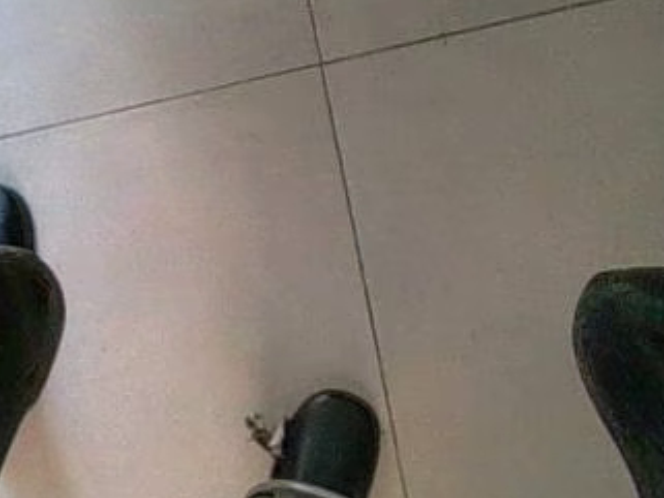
Depth of the spot at x=476, y=393 from the viewer? 62.7 centimeters
depth from camera for the spot at x=315, y=337 63.9 centimeters
How much is the distance from the spot at x=261, y=83 to the spot at x=315, y=337? 19.8 centimeters
In three-dimensional space, how far apart are the spot at x=193, y=114 and the spot at x=476, y=393? 29.8 centimeters
If you stretched a string from the spot at x=230, y=356 straight to the spot at x=439, y=496, how long would it be? 18.6 centimeters
